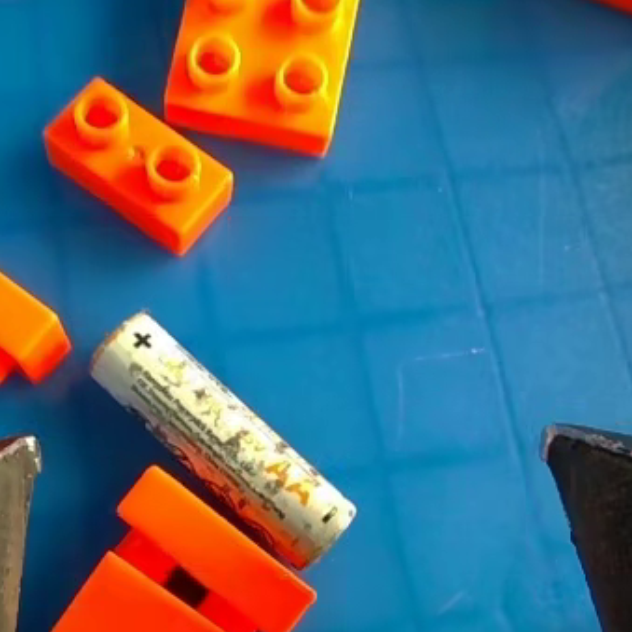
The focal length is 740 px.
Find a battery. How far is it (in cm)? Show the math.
Pixel: (288, 504)
Edge pixels: (107, 338), (331, 546)
Size in pixels = √((331 - 107)² + (546 - 338)²) = 306 px
Real size ≈ 4.6 cm
Depth = focal length × real size / size in pixels = 740 × 4.6 / 306 = 11.1 cm
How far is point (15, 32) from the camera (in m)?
0.139
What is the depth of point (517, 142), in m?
0.147
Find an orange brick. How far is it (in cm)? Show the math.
Pixel: (146, 172)
Edge pixels: (62, 112), (211, 218)
Size in pixels = √((211 - 62)² + (218 - 112)²) = 183 px
Real size ≈ 3.1 cm
Depth = focal length × real size / size in pixels = 740 × 3.1 / 183 = 12.5 cm
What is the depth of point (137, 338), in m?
0.113
